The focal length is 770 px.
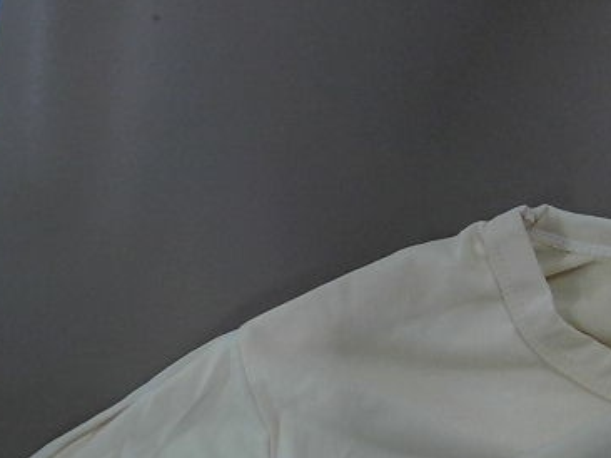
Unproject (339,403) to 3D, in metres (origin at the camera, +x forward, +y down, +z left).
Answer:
(0.340, 0.076, -0.015)

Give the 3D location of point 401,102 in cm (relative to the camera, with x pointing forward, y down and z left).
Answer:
(36.1, -5.9, -4.5)

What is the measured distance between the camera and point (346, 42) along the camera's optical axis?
378 mm

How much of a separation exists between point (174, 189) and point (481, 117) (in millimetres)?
157

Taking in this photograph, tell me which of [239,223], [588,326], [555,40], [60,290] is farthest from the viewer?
[60,290]

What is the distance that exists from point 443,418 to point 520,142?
122mm

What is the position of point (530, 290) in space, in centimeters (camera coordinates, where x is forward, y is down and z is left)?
(31.8, 2.5, -9.1)

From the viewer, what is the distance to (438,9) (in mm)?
364

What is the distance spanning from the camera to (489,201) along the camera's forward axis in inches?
13.27

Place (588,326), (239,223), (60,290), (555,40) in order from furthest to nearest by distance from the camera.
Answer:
(60,290) > (239,223) > (555,40) > (588,326)

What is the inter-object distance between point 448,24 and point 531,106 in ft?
0.19

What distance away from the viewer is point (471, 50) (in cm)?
35.5

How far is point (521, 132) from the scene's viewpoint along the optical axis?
0.34 m

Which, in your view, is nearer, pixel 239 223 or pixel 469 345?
pixel 469 345

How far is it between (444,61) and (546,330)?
0.13 metres

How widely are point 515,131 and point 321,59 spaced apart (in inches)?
4.01

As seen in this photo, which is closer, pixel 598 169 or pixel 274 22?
pixel 598 169

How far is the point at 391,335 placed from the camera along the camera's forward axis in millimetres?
338

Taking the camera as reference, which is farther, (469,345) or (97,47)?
(97,47)

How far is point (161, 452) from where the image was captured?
1.202ft

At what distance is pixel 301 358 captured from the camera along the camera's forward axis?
0.35 metres

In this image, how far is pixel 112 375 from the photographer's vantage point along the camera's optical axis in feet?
1.27

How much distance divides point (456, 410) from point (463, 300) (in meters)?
0.04
